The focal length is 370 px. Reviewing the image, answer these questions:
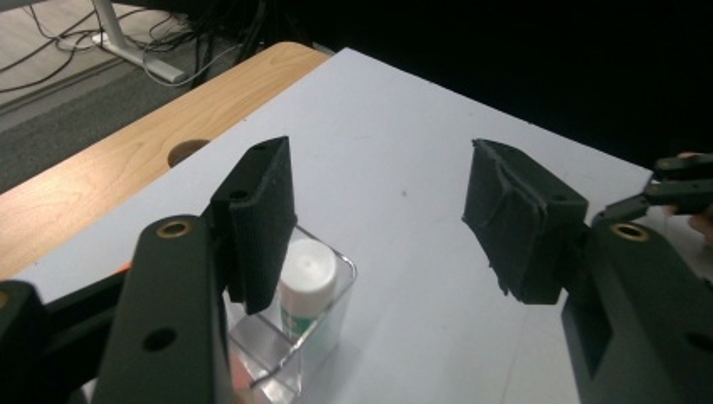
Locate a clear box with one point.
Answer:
(290, 337)

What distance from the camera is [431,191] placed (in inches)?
12.93

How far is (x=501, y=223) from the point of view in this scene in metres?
0.10

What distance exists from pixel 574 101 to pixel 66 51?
1893 millimetres

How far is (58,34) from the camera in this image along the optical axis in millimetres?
1571

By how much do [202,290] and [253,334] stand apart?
0.10 metres

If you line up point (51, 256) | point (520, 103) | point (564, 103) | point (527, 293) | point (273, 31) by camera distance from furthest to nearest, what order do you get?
point (273, 31), point (520, 103), point (564, 103), point (51, 256), point (527, 293)

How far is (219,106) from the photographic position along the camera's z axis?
0.40 m

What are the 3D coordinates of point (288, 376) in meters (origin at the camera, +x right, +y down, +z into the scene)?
(-0.029, 0.074, 0.155)

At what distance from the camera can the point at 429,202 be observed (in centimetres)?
31.9

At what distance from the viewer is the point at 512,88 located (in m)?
1.04

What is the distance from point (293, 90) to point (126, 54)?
58.09 inches

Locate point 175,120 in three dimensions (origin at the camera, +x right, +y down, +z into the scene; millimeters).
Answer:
(-189, -86, 380)

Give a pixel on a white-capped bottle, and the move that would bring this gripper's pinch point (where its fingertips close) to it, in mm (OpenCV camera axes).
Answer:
[306, 281], offset (-25, 37, 41)

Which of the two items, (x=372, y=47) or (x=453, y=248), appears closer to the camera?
(x=453, y=248)

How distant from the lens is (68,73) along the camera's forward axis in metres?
1.40

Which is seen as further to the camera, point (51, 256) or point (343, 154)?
point (343, 154)

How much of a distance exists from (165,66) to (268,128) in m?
1.39

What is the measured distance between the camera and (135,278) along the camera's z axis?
2.50 inches
